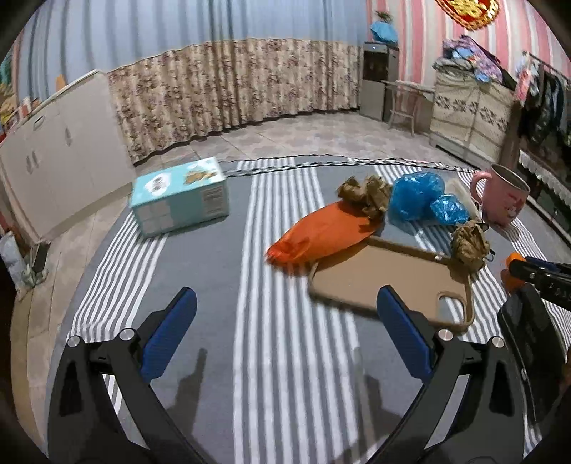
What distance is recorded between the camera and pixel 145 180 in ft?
0.729

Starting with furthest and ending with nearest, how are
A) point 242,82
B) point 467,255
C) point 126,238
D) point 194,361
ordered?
point 242,82
point 126,238
point 467,255
point 194,361

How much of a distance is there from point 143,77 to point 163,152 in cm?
78.3

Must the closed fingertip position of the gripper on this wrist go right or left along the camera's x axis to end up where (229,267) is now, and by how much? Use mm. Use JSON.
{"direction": "left", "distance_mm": 49}

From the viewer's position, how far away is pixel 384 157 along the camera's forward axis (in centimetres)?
147.4

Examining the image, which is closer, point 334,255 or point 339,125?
point 334,255

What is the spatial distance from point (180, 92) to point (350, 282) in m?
2.113

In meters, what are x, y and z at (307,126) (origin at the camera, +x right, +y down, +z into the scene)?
(0.221, -1.008, 2.053)

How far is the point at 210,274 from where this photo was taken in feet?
0.601

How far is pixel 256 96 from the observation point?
77.64 inches

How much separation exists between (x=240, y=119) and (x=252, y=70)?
1.751ft

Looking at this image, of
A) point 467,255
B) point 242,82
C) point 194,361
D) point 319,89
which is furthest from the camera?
point 319,89

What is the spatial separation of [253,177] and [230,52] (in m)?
2.030

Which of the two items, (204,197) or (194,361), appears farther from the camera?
(204,197)

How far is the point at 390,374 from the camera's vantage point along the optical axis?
11.1 cm

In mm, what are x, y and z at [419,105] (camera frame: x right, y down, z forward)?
(1519, -1380, 1877)

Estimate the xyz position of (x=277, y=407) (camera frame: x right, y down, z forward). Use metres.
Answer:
(-0.005, 0.111, 0.102)

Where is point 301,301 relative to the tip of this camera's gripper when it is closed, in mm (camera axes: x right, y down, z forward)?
(12, 22, 31)

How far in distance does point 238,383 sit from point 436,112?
2.357m

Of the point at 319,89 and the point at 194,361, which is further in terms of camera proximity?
the point at 319,89

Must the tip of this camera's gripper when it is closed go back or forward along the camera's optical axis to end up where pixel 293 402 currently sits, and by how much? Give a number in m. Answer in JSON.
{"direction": "back", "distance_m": 0.026}

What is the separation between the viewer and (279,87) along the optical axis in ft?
6.695

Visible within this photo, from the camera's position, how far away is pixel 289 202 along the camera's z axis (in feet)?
0.848

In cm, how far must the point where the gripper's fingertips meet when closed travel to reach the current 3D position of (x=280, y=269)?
5.6

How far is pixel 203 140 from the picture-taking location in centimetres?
192.5

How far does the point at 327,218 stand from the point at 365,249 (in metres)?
0.046

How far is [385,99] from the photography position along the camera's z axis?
6.957 feet
